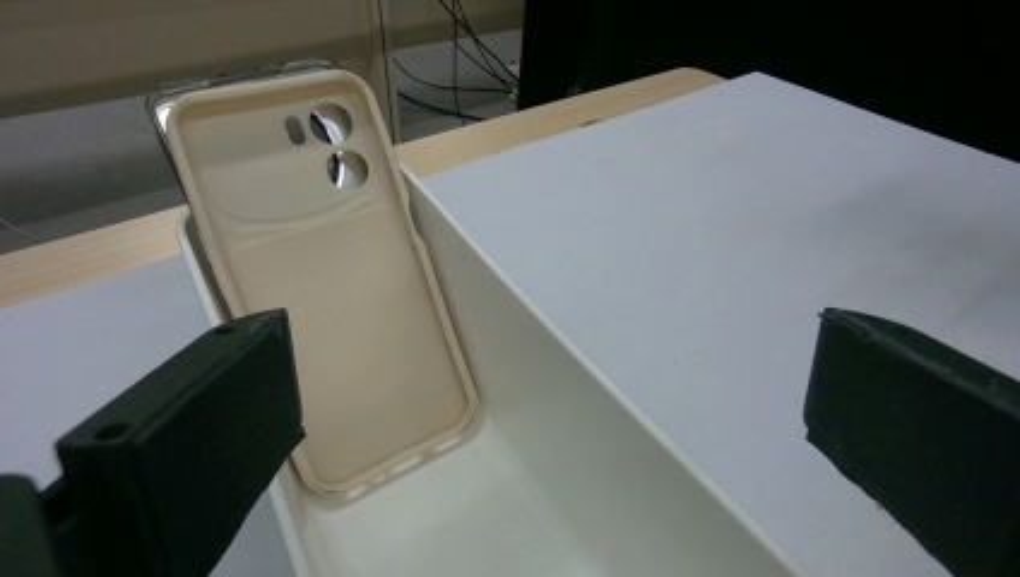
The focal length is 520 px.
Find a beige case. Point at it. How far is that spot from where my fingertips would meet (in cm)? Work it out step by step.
Where the fingertips would meet: at (554, 323), depth ≈ 11.4 cm
Beige case: at (313, 246), depth ≈ 22.1 cm
Forward = object depth - fingertip depth = 22.1 - 11.4 = 10.7 cm
Right of the fingertips ≈ -9.3 cm
Down from the fingertips ≈ -2.5 cm
Straight-line distance = √(forward² + right² + down²) = √(10.7² + (-9.3)² + (-2.5)²) = 14.4 cm
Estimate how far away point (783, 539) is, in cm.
21.7
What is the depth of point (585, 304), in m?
0.319
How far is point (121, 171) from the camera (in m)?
1.646
